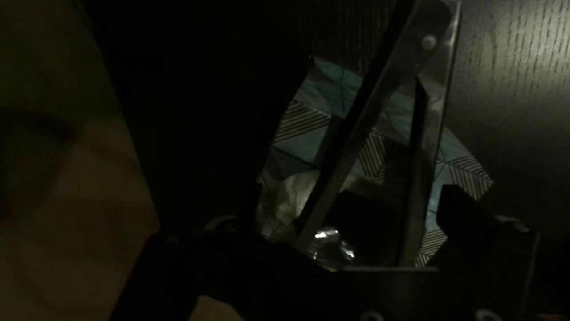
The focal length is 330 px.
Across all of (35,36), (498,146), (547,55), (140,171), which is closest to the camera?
(35,36)

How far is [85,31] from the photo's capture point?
276 mm

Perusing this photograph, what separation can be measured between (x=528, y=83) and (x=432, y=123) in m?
0.198

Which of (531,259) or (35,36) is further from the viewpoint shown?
(35,36)

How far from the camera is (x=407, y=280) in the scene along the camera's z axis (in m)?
0.092

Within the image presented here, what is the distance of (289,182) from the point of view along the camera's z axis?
173 mm

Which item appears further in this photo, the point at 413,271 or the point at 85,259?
the point at 85,259

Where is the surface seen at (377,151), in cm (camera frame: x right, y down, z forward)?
(4.5, -0.5, 16.1)

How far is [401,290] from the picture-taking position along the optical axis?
8.8 centimetres

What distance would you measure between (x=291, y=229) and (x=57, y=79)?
21.3 centimetres

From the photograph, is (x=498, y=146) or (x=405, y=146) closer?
(x=405, y=146)

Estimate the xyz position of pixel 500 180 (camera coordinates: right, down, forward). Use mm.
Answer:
(202, 18, 310)

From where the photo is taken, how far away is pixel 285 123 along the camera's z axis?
0.162m

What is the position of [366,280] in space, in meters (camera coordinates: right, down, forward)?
(0.022, 0.033, 0.091)

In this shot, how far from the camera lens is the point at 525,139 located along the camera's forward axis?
0.953ft

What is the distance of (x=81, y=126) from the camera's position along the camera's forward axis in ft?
0.880

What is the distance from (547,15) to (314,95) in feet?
0.706

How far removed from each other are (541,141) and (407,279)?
0.279 metres

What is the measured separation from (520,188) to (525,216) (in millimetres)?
34

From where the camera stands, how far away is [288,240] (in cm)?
18.1

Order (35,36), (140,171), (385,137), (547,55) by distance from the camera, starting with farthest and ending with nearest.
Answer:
(140,171)
(547,55)
(35,36)
(385,137)

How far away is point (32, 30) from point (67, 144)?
0.082m

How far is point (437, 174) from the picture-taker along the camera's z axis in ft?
0.541
